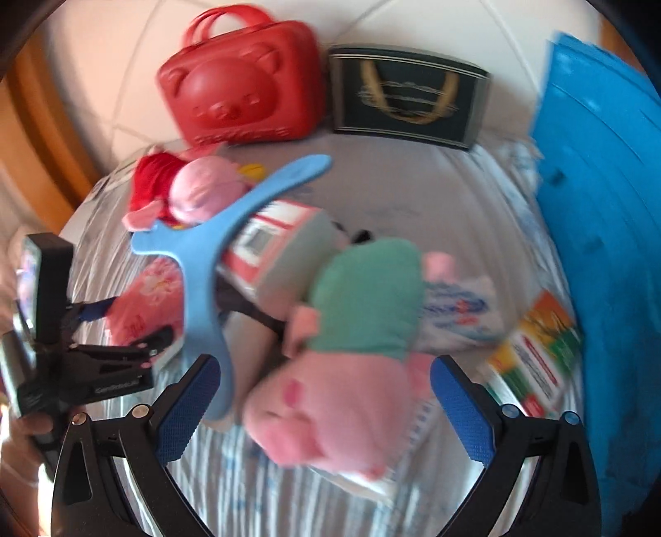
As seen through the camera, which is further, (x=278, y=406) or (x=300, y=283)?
(x=300, y=283)

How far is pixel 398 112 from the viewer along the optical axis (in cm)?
36.0

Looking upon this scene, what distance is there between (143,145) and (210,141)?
1.132 ft

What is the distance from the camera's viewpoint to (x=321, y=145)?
0.41m

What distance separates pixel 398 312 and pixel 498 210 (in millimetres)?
280

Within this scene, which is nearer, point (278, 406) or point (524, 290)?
point (278, 406)

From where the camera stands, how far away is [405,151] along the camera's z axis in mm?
388

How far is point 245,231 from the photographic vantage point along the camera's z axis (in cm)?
20.2

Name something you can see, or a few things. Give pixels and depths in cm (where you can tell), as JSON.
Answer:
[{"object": "dark box", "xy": [409, 99], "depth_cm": 33.4}, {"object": "blue bin", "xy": [599, 247]}, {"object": "colourful carton", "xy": [536, 355], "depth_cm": 16.5}, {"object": "pack", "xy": [145, 302], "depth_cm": 19.3}, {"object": "pig plush", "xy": [356, 342], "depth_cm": 14.7}, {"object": "red bear-face bag", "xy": [240, 91], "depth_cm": 30.0}]

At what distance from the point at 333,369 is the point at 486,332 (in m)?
0.17

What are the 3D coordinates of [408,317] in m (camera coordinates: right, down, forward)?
(0.053, 0.023, 0.156)

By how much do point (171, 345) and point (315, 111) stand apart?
40.5 cm

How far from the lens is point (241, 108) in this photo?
1.075ft

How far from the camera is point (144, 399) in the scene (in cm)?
20.3

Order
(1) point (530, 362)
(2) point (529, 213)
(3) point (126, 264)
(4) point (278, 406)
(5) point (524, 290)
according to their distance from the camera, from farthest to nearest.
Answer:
1. (3) point (126, 264)
2. (2) point (529, 213)
3. (5) point (524, 290)
4. (1) point (530, 362)
5. (4) point (278, 406)

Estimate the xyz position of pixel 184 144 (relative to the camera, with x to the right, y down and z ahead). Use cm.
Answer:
(-34.7, -33.8, 49.3)

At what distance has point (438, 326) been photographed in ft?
0.69

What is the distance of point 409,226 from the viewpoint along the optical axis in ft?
0.97
